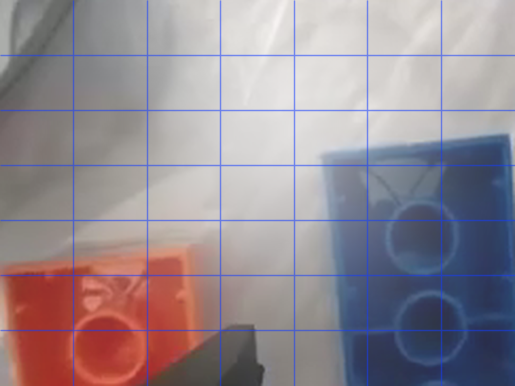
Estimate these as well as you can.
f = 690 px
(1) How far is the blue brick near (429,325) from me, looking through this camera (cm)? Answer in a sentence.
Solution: Seen from the camera, the blue brick near (429,325) lies at a depth of 11.7 centimeters.
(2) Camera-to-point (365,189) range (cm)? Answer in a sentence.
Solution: In this image, the depth of point (365,189) is roughly 12.4 centimeters.
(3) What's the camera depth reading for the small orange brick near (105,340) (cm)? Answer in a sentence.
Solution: The camera is separated from the small orange brick near (105,340) by 13.0 centimeters.
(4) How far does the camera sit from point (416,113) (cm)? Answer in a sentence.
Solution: The picture puts point (416,113) at a depth of 13.7 centimeters.
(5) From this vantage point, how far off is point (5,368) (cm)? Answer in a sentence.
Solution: In camera coordinates, point (5,368) has a depth of 14.0 centimeters.
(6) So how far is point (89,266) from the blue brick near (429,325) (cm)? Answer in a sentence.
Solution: The Euclidean distance from point (89,266) to the blue brick near (429,325) measures 6.3 centimeters.
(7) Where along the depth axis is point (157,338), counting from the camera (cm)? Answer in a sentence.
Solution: Point (157,338) is at a depth of 13.0 centimeters.
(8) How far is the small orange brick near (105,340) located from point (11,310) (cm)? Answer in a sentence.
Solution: The direct distance between the small orange brick near (105,340) and point (11,310) works out to 1.8 centimeters.
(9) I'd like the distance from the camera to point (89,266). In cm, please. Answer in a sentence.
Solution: Relative to the camera, point (89,266) sits at a depth of 13.0 centimeters.
